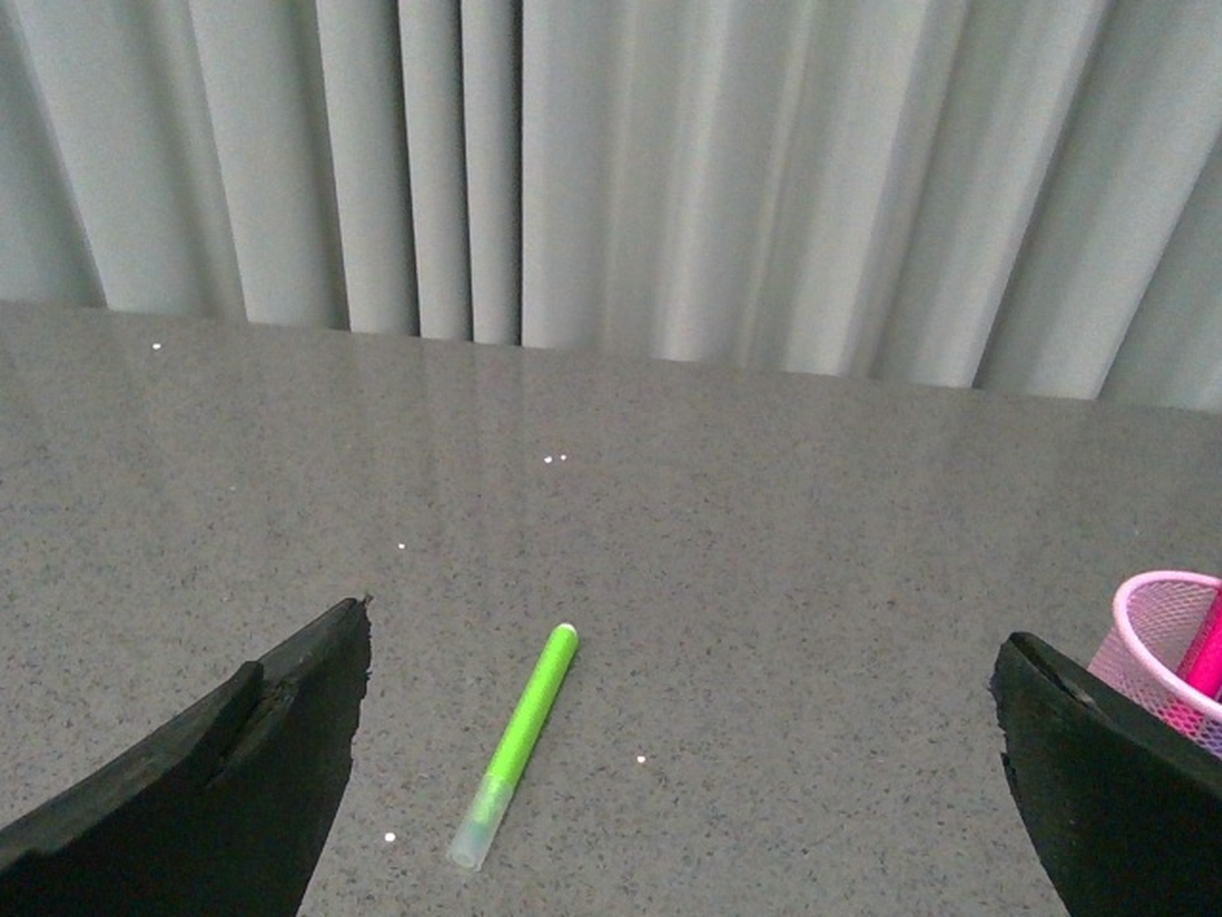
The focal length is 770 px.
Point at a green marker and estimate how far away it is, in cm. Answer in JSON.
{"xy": [468, 849], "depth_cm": 31.2}
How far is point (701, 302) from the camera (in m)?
0.685
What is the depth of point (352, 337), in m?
0.738
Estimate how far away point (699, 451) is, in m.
0.586
